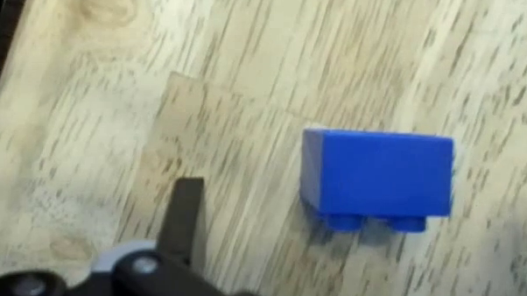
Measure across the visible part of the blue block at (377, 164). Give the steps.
Physical size ≈ 2.0 cm
Endpoints: (375, 219), (379, 132)
Apparent size = sqrt((379 - 375)^2 + (219 - 132)^2) = 87 px
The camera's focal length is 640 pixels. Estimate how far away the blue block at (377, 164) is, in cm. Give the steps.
Depth = focal length * physical size / apparent size = 640 * 2.0 / 87 = 14.7 cm
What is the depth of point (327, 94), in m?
0.180
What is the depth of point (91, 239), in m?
0.178
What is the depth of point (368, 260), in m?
0.182
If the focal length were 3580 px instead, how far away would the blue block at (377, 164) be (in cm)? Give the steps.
Depth = focal length * physical size / apparent size = 3580 * 2.0 / 87 = 82.3 cm
